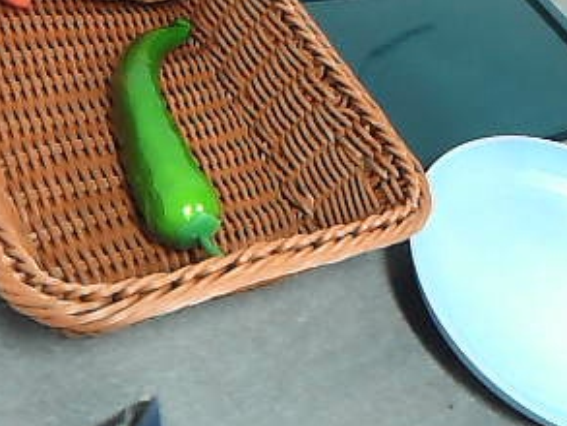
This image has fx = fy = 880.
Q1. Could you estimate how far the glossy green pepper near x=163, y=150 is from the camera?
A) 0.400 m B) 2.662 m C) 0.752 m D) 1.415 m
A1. A

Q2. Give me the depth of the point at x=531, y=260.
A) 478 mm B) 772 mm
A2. A

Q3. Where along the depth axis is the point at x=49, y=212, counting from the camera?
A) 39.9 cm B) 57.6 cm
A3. A

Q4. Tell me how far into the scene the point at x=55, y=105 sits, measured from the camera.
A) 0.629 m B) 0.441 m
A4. B

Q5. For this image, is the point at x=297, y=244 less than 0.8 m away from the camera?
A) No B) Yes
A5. B

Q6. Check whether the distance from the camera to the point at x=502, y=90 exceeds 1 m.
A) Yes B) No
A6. B

